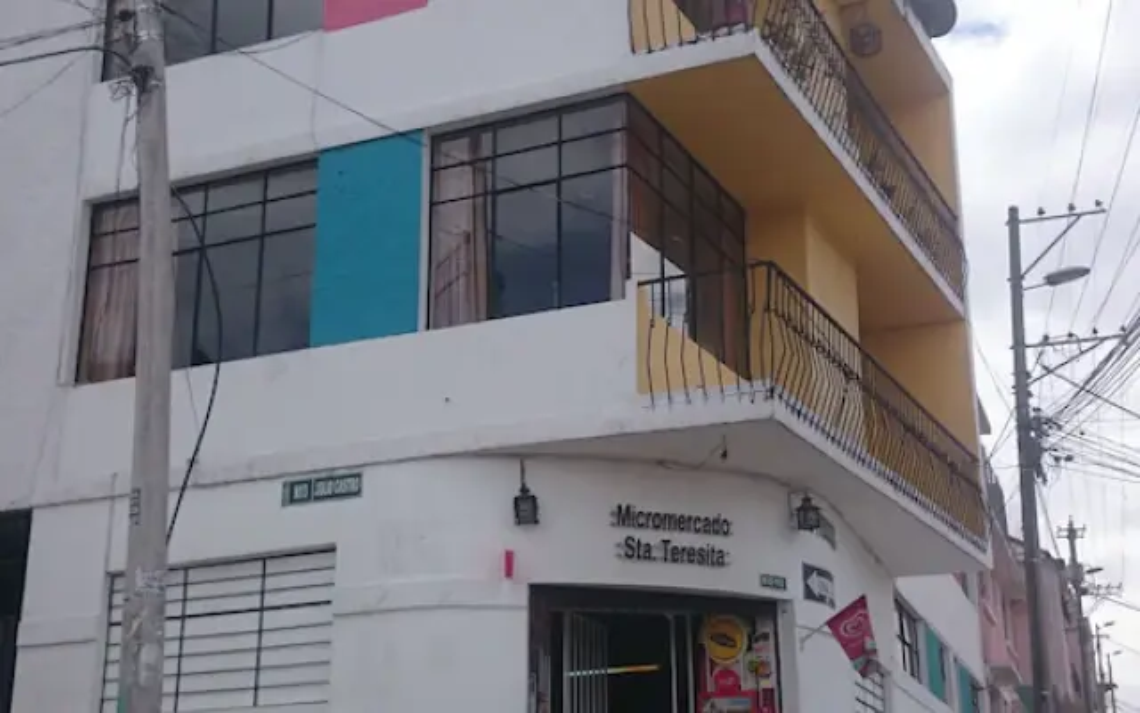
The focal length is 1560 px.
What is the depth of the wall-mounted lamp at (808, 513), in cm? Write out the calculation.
Endpoints: (808, 495), (808, 531)
True size: about 31.9 cm
Size in the image = 531 - 495 = 36 px
Distance = focal length * true size / size in the image = 1560 * 31.9 / 36 = 1382.3 cm
